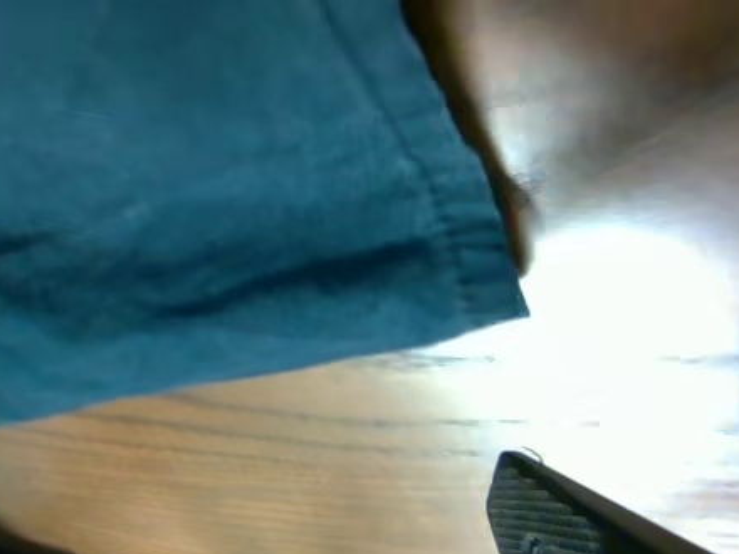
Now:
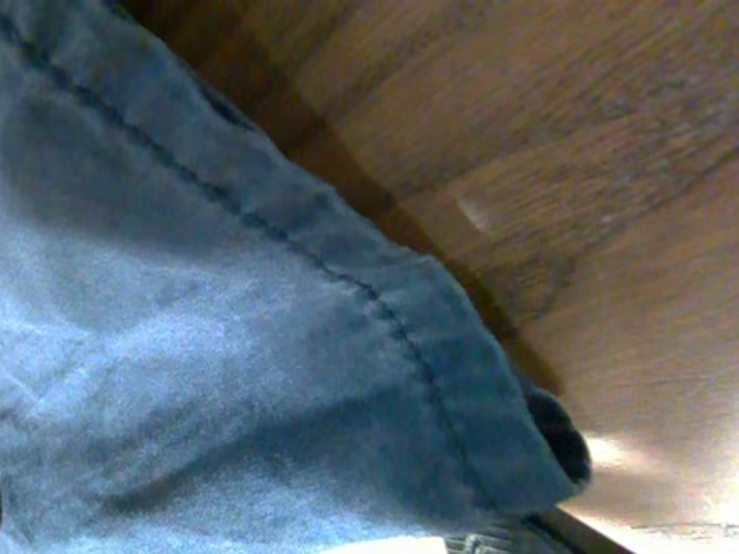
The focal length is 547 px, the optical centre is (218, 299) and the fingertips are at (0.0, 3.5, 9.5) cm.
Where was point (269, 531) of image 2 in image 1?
[311, 330]
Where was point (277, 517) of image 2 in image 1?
[320, 320]
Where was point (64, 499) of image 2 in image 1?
[112, 307]
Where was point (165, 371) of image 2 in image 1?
[229, 213]
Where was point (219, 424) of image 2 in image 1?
[274, 256]
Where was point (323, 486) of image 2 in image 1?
[362, 298]
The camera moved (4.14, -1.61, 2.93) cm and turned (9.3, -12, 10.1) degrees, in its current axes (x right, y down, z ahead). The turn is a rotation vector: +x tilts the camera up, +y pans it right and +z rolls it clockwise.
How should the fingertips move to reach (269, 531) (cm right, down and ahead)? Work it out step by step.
In image 1: (311, 330)
Lens distortion: small
With the camera's turn undone = (311, 330) rotated by (-9.3, 12, -10.1) degrees = (451, 396)
Disparity in x = 451 - 269 = 182 px
Pixels from centre = 451 - 218 = 233 px
Depth = (focal length · move right - pixels from centre · move ahead) / disparity = (547 · 4.14 - 233 · 2.93) / 182 = (2264.58 - 682.69) / 182 = 1581.89 / 182 = 8.7 cm
Right of the camera = (x - centre x) · depth / focal length = (269 - 218) · 8.7 / 547 = 0.8 cm
Down from the camera = (y - centre y) · depth / focal length = (531 - 299) · 8.7 / 547 = 3.7 cm
From the fingertips = (right, down, depth) - fingertips = (0.8, 3.7, 8.7) - (0.0, 3.5, 9.5) = (0.8, 0.2, -0.8) cm
Between the fingers? yes
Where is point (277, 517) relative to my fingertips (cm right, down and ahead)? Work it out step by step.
In image 1: (320, 320)
Lens distortion: small
With the camera's turn undone = (320, 320) rotated by (-9.3, 12, -10.1) degrees = (459, 384)
Disparity in x = 459 - 277 = 182 px
Pixels from centre = 459 - 218 = 241 px
Depth = (focal length · move right - pixels from centre · move ahead) / disparity = (547 · 4.14 - 241 · 2.93) / 182 = (2264.58 - 706.13) / 182 = 1558.45 / 182 = 8.6 cm
Right of the camera = (x - centre x) · depth / focal length = (277 - 218) · 8.6 / 547 = 0.9 cm
Down from the camera = (y - centre y) · depth / focal length = (517 - 299) · 8.6 / 547 = 3.4 cm
From the fingertips = (right, down, depth) - fingertips = (0.9, 3.4, 8.6) - (0.0, 3.5, 9.5) = (0.9, -0.1, -0.9) cm
Between the fingers? yes
